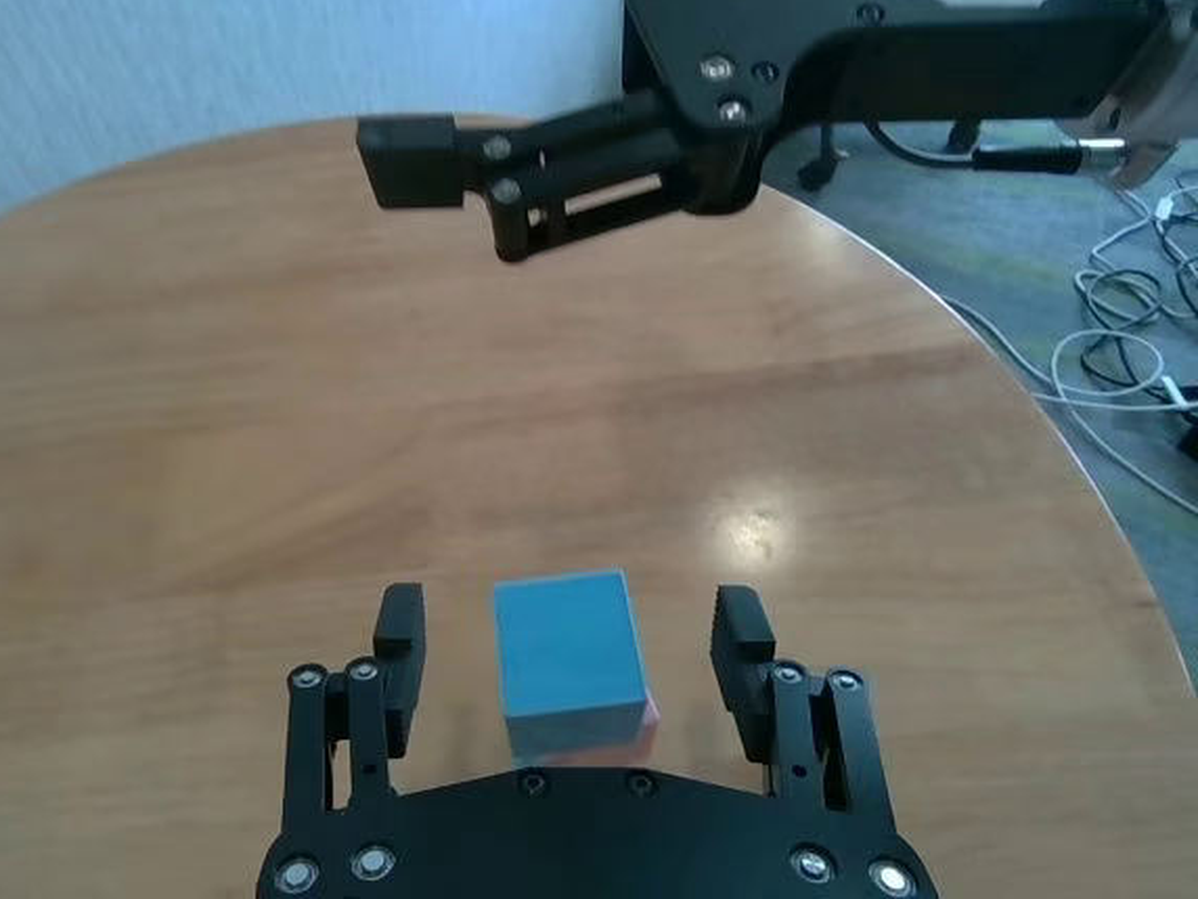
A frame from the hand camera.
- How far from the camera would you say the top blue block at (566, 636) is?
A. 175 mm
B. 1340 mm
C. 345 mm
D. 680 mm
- A
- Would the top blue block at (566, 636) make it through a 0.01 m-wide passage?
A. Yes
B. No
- B
